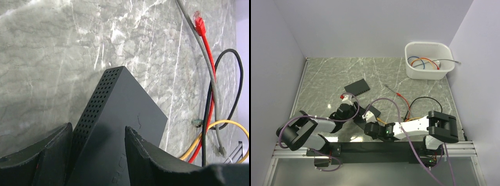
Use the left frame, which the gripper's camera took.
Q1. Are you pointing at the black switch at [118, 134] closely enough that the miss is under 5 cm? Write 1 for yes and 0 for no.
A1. 1

